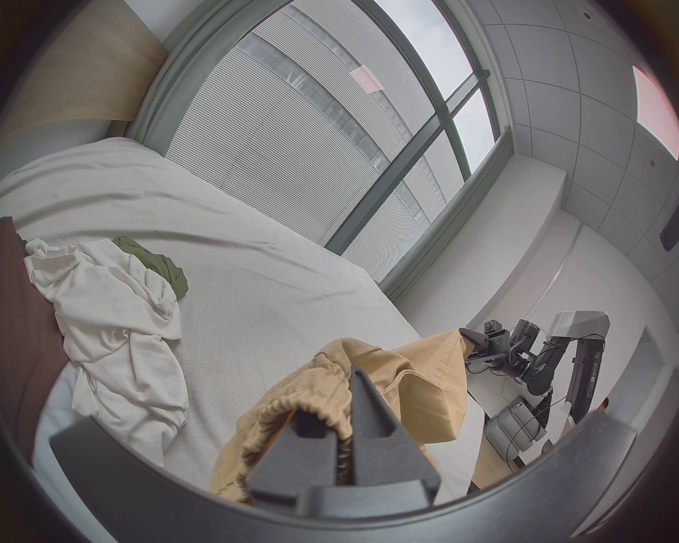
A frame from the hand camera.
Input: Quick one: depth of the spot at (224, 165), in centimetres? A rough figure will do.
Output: 86 cm.
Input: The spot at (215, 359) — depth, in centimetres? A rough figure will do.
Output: 23 cm.
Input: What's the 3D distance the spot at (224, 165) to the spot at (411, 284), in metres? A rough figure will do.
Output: 2.05 m.
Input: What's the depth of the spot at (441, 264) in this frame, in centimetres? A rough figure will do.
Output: 194 cm.
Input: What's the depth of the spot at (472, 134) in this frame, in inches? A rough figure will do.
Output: 54 in.
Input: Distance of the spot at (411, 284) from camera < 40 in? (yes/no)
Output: No.
